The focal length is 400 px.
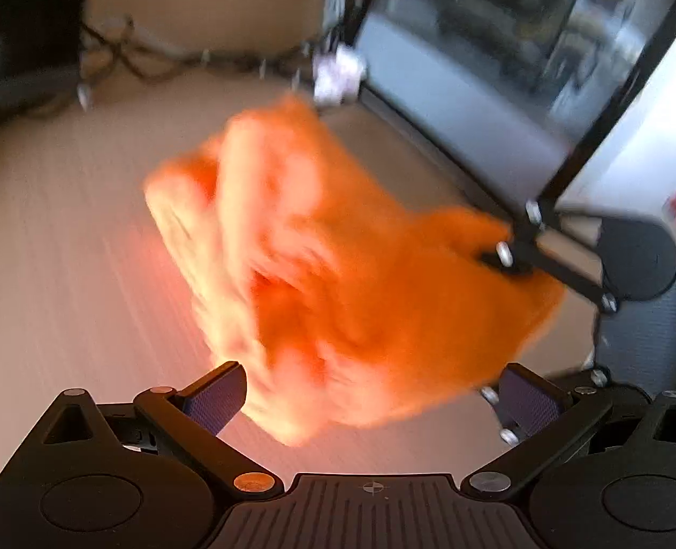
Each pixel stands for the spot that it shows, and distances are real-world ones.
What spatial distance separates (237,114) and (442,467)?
356mm

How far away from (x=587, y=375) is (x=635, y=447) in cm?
14.7

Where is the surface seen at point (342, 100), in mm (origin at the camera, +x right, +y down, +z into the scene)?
(3, -215, 463)

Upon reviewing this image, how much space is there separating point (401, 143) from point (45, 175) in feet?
1.231

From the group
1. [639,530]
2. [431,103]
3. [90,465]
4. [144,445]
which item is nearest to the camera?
[639,530]

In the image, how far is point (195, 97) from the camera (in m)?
0.366

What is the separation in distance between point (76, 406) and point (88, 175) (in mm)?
241

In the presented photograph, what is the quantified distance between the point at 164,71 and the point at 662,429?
1.573ft

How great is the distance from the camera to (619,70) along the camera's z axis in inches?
10.46

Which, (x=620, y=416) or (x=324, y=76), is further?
(x=324, y=76)

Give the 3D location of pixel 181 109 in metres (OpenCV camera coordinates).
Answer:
(-0.156, -0.159, 0.346)

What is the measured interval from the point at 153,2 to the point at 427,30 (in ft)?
1.028

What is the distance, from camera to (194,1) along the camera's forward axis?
0.341 m

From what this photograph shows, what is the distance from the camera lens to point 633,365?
164 mm

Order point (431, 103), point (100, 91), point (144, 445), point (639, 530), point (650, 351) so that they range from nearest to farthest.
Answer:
point (639, 530), point (144, 445), point (650, 351), point (100, 91), point (431, 103)

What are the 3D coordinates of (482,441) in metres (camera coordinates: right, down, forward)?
(0.089, 0.106, 0.225)

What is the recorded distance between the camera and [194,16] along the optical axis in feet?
1.169

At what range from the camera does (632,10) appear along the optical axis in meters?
0.228

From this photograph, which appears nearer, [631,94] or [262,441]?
[262,441]

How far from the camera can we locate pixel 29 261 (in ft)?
0.636

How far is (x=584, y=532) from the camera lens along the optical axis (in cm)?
4.3

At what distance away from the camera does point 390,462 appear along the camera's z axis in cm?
19.9
